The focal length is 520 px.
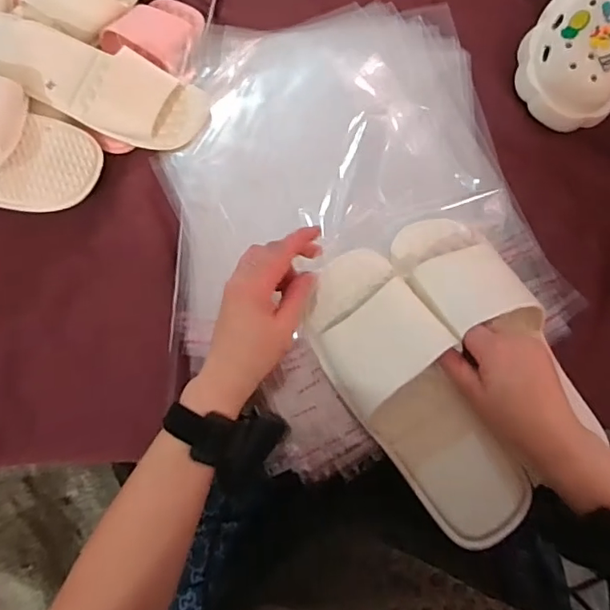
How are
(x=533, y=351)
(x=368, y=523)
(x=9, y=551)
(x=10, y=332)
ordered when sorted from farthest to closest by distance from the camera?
1. (x=9, y=551)
2. (x=10, y=332)
3. (x=368, y=523)
4. (x=533, y=351)

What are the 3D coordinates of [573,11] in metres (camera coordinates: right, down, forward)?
(0.311, -0.338, 0.530)

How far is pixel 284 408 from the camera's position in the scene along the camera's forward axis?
0.519m

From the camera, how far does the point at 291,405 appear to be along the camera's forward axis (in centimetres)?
52.0

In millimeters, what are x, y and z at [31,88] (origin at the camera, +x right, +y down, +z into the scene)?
(-307, -247, 559)

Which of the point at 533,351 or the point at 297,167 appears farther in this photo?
the point at 297,167

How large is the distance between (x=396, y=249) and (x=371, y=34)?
317 millimetres

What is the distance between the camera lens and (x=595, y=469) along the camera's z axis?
0.390m

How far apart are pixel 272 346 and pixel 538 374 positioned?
0.216 metres

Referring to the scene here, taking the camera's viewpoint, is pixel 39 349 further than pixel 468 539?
Yes

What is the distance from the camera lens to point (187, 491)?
42.4 cm

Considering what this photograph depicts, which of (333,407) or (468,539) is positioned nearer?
(468,539)

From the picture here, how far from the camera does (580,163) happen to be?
1.861ft

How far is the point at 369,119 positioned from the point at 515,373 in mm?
355

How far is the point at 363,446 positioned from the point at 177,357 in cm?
19.8

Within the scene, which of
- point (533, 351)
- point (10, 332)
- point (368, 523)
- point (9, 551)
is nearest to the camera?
point (533, 351)

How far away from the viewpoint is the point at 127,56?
56.3cm

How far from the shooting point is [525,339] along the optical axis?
1.415 feet

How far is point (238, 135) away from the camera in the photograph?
594mm

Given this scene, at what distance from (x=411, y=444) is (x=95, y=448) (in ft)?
0.979

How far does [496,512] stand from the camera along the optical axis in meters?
0.455

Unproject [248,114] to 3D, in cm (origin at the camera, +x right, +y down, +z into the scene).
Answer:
(-6.8, -23.6, 60.3)

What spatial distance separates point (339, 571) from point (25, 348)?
35.9 cm
